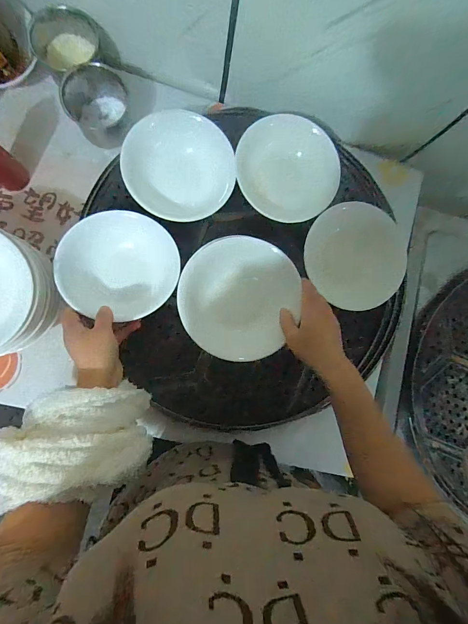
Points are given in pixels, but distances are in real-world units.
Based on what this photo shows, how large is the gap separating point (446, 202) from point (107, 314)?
1068mm

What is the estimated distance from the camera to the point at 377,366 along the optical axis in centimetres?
59.3

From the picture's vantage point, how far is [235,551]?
194 mm

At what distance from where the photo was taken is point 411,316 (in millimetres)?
612

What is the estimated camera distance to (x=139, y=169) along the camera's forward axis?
0.476 m

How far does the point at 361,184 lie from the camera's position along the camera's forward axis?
599mm

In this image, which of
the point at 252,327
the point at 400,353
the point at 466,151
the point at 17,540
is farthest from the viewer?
the point at 466,151

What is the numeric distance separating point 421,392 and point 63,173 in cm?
75.7

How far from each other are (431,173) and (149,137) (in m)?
0.995

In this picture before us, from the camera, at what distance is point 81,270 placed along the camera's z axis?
18.04 inches

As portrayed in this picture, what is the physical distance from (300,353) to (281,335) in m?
0.036

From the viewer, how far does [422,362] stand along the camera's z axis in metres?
0.609

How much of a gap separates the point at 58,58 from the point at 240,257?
45.6 cm

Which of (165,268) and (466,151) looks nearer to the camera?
(165,268)

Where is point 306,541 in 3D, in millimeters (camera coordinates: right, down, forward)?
(47, 150, 210)

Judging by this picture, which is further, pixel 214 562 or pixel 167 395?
pixel 167 395

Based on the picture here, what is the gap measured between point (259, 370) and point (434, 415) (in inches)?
14.12

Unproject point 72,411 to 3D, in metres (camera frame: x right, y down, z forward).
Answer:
(-0.170, 0.105, 0.337)

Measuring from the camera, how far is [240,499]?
237 millimetres

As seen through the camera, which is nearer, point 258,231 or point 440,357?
point 258,231

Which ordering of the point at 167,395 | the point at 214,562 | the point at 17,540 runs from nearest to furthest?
the point at 214,562 → the point at 17,540 → the point at 167,395

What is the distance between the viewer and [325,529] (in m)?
0.218

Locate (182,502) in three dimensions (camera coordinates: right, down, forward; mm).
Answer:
(-36, 132, 222)
